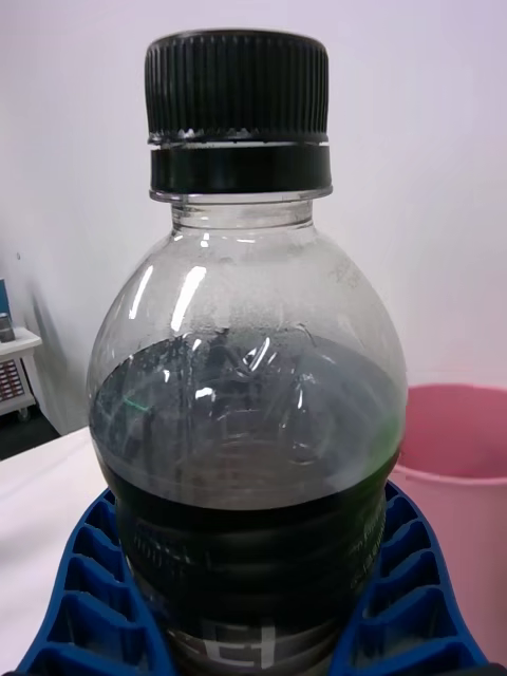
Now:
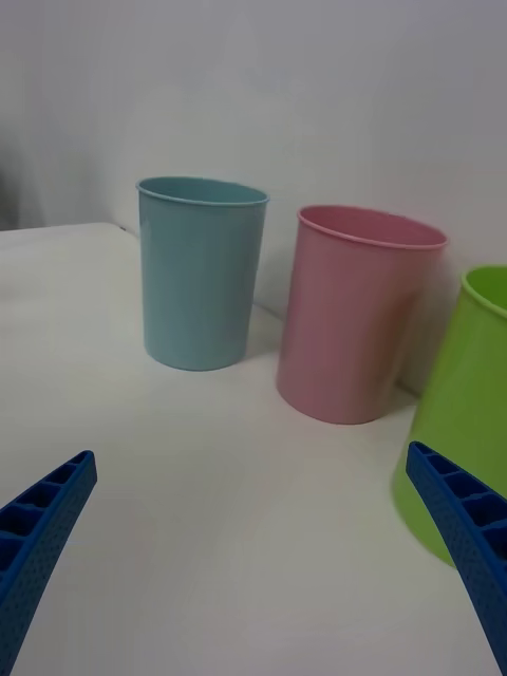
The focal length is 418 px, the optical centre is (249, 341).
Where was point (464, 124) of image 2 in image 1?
out of view
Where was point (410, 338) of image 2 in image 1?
out of view
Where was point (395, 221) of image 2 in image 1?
[478, 397]
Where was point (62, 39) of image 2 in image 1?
[96, 250]
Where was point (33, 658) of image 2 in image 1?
out of view
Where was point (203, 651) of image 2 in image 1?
out of view
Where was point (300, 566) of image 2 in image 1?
out of view
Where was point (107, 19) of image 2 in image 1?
[127, 229]
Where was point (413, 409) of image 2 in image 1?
out of view
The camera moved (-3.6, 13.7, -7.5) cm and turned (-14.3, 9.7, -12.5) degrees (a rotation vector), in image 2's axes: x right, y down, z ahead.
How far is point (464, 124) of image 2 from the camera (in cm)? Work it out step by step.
In image 1: out of view, so can't triangulate
Depth by eye ≈ 43.6 cm
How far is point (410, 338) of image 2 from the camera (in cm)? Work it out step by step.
In image 1: out of view, so can't triangulate
Depth by eye ≈ 46.4 cm
